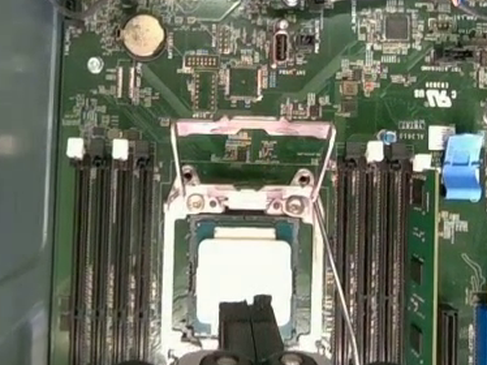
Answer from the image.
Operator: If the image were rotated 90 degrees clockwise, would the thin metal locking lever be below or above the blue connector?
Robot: Above.
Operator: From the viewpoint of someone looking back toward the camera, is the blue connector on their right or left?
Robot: Left.
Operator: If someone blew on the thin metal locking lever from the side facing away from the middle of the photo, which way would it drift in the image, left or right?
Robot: Left.
